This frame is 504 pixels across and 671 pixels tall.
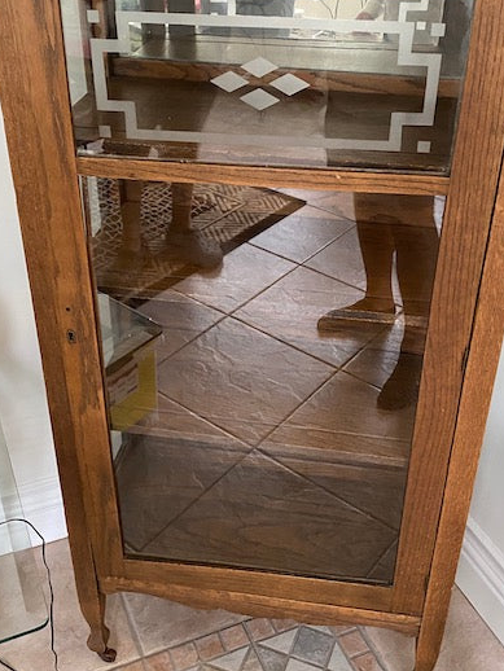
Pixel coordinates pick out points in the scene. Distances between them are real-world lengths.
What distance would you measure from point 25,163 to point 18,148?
2 centimetres

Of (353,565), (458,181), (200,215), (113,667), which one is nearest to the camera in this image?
(458,181)

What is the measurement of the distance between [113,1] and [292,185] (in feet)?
0.91

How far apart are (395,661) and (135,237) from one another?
3.02 feet

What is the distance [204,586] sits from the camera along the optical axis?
50.2 inches

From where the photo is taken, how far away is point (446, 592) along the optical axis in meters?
1.20

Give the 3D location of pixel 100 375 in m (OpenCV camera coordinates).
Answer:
(-0.20, 0.05, 1.09)

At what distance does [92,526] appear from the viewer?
4.07 feet

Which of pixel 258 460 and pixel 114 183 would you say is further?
pixel 258 460

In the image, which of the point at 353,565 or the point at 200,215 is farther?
the point at 353,565

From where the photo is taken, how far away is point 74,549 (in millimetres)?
1269

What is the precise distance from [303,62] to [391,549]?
27.9 inches

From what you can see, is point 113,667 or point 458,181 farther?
point 113,667

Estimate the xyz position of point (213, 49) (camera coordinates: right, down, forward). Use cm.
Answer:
(-4, -32, 88)

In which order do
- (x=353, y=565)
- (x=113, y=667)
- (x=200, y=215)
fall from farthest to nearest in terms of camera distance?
(x=113, y=667), (x=353, y=565), (x=200, y=215)

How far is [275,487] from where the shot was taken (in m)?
1.27

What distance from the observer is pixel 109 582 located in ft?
4.29

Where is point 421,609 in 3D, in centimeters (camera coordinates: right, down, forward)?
(25, 41, 123)

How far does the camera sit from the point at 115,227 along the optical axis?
1010mm

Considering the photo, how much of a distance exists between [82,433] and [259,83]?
0.54 m

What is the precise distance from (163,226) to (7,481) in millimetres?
483

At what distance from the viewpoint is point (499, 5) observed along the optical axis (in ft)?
2.49

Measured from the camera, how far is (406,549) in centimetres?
117
